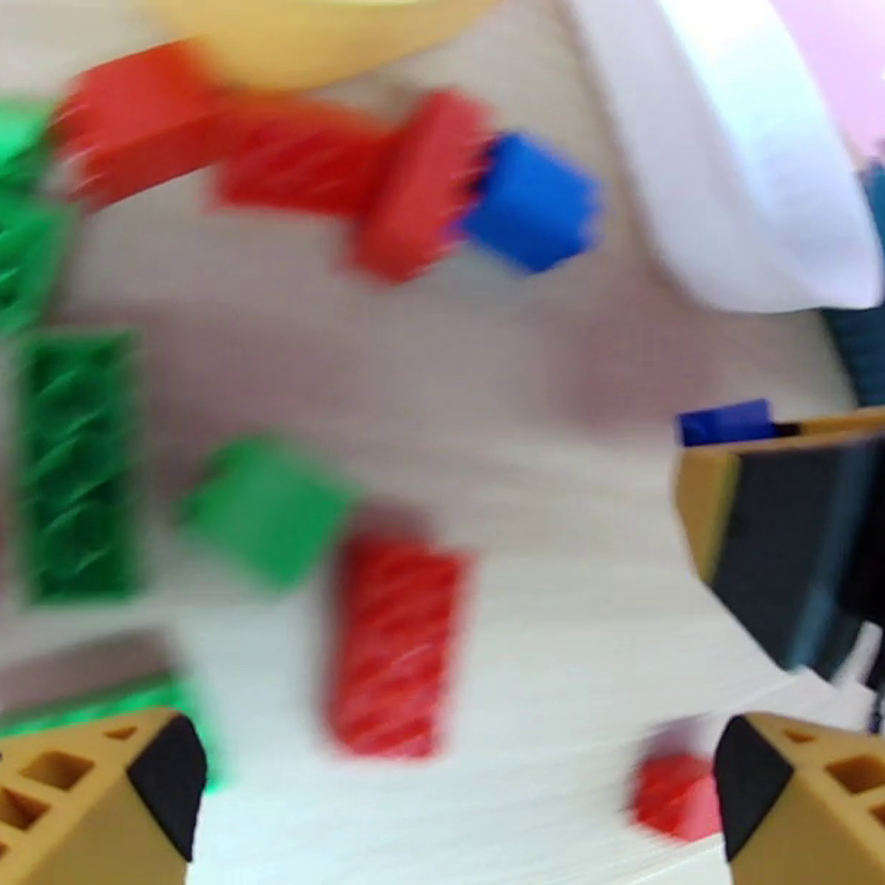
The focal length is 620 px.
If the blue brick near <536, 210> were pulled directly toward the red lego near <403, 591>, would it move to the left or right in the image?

Left

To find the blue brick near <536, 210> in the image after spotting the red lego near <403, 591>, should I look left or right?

Right

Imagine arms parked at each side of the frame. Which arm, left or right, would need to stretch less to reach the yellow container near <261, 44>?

Left

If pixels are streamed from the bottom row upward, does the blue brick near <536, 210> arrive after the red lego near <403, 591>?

Yes

